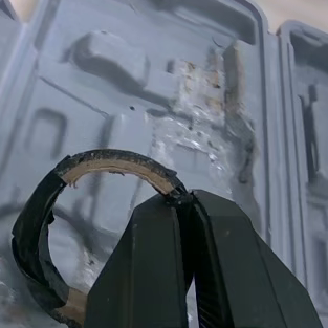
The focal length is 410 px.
1. For this image, determine the depth of the case seen at (130, 77). [centimetres] Round it. Leave out the unit.
19
2. The spot at pixel (221, 301) and the spot at pixel (278, 54): which is further from the camera?
spot at pixel (278, 54)
3. What's the distance to the spot at pixel (229, 26) from the camera position (centimetres)? Round it. Leave out the unit.
24
4. Guess how far the spot at pixel (35, 81) is from the lens. [centimetres] Round it. Leave out the unit.
17
